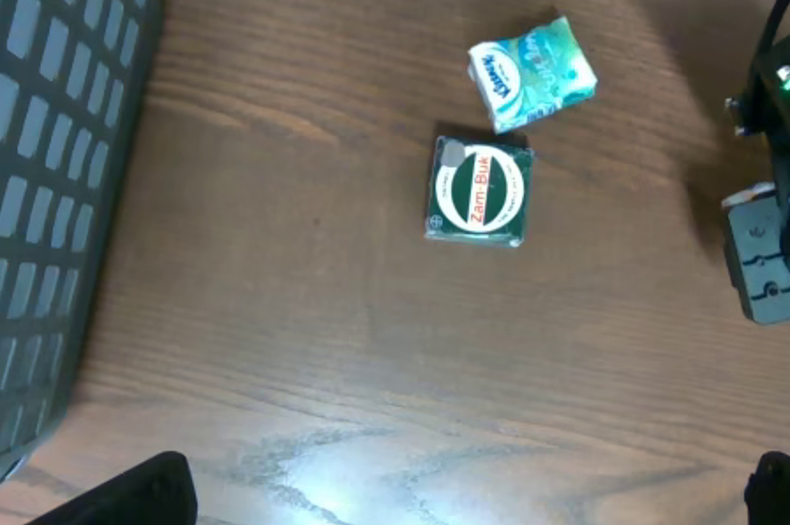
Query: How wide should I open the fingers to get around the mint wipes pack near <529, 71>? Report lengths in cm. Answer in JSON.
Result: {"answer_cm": 6.9}
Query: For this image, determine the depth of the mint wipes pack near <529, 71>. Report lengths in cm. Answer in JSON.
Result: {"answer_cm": 35.7}
